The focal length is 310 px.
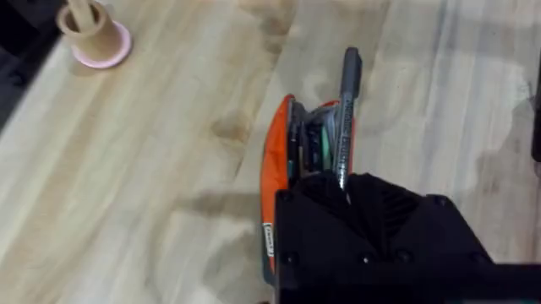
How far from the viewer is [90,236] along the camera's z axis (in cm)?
37.9

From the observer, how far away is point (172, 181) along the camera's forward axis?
40.1 cm

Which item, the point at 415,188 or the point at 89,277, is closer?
the point at 89,277

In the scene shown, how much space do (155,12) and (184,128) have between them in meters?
0.198

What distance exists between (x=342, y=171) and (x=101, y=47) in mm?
379

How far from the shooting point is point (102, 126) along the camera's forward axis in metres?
0.418

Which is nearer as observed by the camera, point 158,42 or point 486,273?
point 486,273

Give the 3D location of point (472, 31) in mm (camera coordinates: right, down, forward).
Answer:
(320, -193, 481)

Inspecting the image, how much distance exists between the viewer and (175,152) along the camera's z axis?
41.2cm

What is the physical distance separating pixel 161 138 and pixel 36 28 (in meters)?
1.298

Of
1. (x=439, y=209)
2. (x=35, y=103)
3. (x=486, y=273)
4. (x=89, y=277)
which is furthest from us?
(x=35, y=103)

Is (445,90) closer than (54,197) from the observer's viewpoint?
No

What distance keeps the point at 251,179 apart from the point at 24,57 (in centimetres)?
137.9

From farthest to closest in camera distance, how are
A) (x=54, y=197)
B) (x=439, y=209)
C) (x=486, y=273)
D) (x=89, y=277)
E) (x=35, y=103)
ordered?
(x=35, y=103) > (x=54, y=197) > (x=89, y=277) > (x=439, y=209) > (x=486, y=273)

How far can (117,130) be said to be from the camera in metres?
0.418

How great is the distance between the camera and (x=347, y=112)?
0.682 feet

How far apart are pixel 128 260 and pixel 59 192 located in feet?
0.416

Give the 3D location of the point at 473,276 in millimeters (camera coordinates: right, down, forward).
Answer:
(72, 43, 108)

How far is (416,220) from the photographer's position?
0.142 m

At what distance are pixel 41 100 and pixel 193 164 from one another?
232 mm

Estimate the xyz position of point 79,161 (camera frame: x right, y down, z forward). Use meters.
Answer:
(-0.248, 0.009, 0.404)

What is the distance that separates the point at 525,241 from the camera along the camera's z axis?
399mm

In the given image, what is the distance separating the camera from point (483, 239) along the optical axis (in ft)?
1.304
